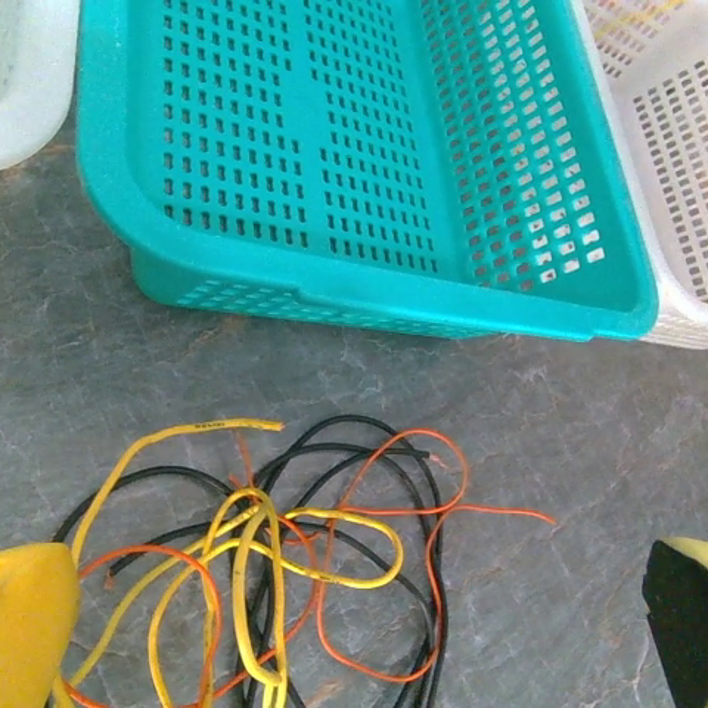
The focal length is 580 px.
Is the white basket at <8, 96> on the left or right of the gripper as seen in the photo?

From what I can see, left.

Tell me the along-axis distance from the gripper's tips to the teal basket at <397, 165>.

Around 31.8cm forward.

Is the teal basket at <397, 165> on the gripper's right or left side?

Pretty sure it's right.

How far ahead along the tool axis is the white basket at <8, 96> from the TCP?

9.2cm ahead.

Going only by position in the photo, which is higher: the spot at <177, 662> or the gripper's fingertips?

In the photo, the gripper's fingertips appear higher than the spot at <177, 662>.

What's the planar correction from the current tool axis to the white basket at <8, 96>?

Move 9.1cm left and 6.8cm up.

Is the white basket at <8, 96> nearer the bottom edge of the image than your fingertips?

No.

